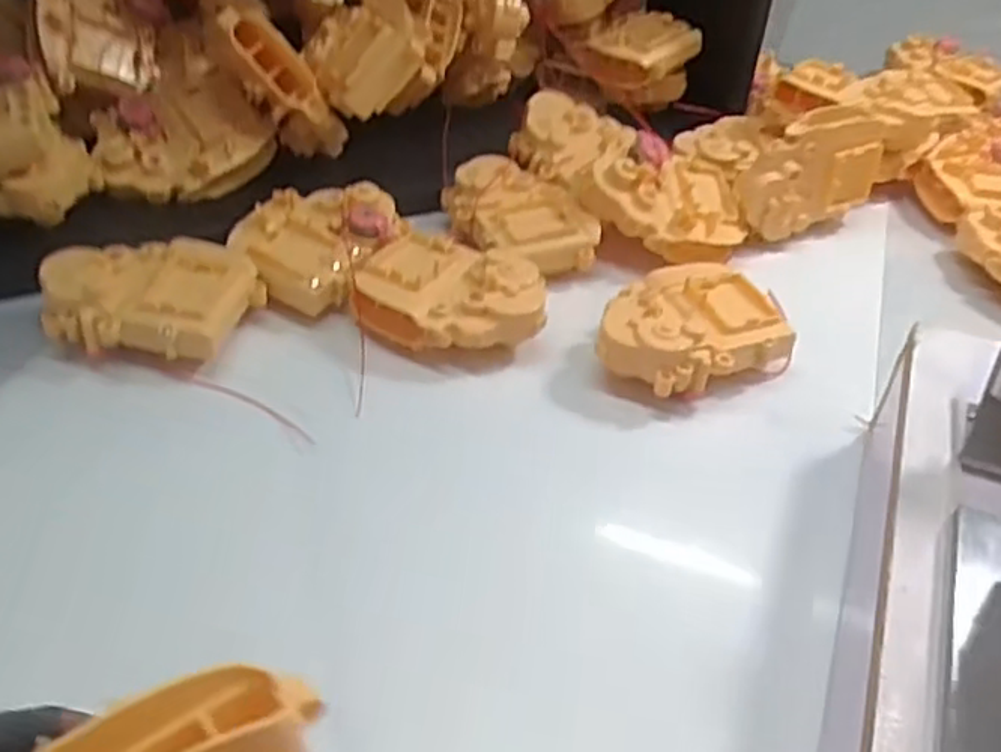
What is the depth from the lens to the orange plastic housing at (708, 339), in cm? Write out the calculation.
Edge pixels: (597, 332), (795, 332)
True size across the view ≈ 10.1 cm
Size in pixels = 795 − 597 = 198 px
Focal length ≈ 890 px
Distance from the camera = focal length × true size ÷ size in pixels = 890 × 10.1 ÷ 198 = 45.4 cm
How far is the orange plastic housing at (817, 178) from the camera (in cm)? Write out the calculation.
Edge pixels: (739, 206), (883, 143)
True size across the view ≈ 9.5 cm
Size in pixels = √((883 − 739)² + (206 − 143)²) = 157 px
Distance from the camera = focal length × true size ÷ size in pixels = 890 × 9.5 ÷ 157 = 53.9 cm
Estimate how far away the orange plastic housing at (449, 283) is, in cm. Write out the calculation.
Edge pixels: (353, 291), (547, 291)
True size across the view ≈ 10.0 cm
Size in pixels = 547 − 353 = 194 px
Distance from the camera = focal length × true size ÷ size in pixels = 890 × 10.0 ÷ 194 = 45.9 cm
